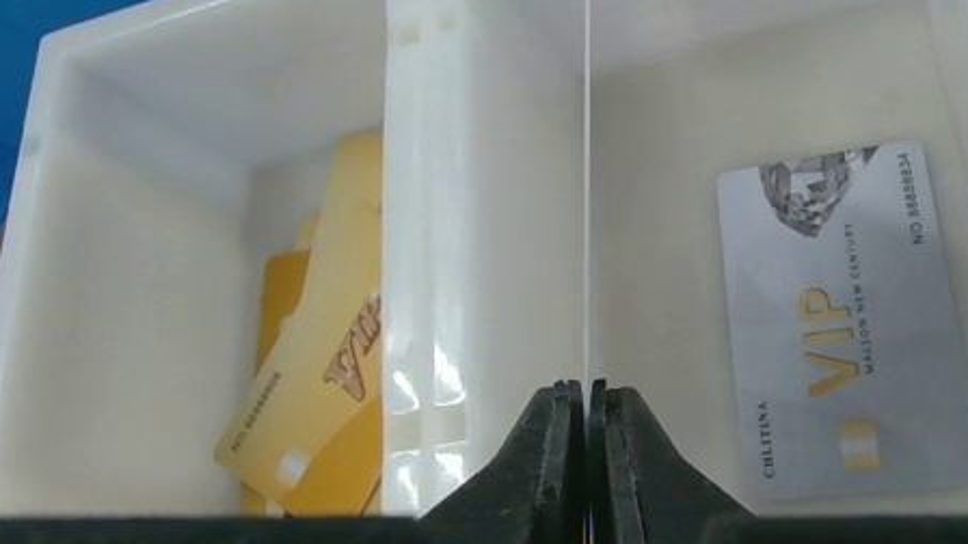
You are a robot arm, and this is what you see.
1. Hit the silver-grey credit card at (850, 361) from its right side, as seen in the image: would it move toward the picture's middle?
yes
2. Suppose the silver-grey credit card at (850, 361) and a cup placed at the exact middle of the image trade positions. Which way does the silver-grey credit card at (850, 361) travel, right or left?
left
